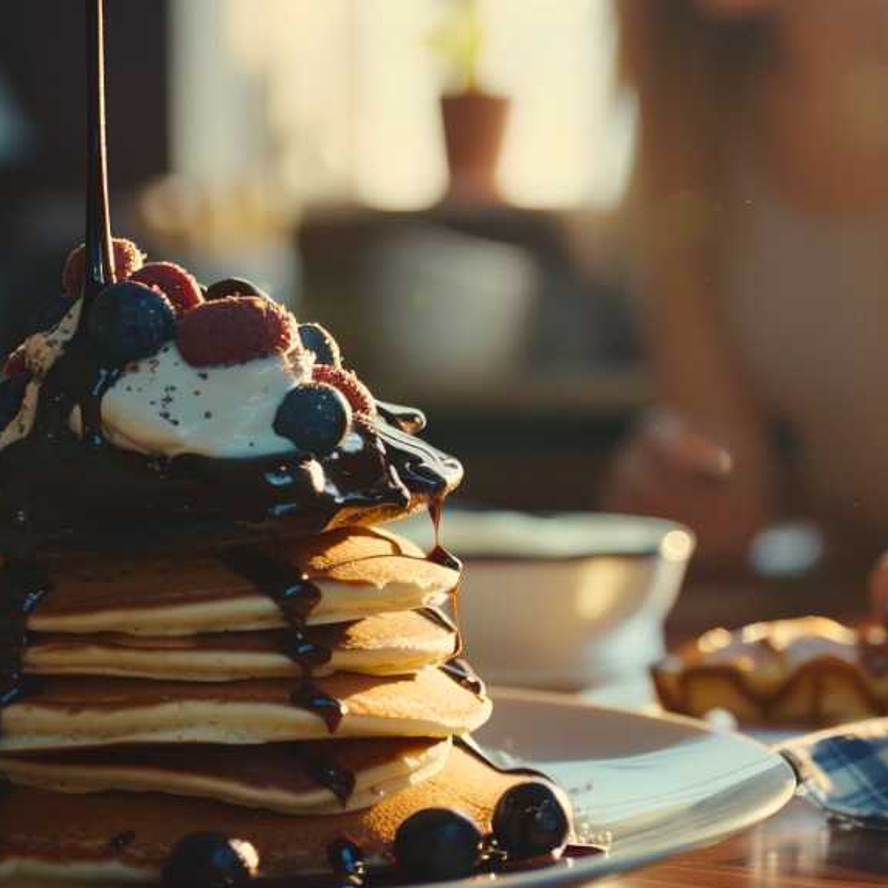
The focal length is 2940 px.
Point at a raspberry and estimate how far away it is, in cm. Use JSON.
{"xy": [234, 332], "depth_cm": 59.2}
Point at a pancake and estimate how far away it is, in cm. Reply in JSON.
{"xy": [154, 829], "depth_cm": 55.3}
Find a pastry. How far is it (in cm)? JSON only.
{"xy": [786, 674], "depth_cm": 79.9}
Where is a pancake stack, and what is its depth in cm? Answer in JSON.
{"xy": [186, 626], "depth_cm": 56.5}
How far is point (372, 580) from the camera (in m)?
0.58
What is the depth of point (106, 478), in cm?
57.3
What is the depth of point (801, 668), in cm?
80.2
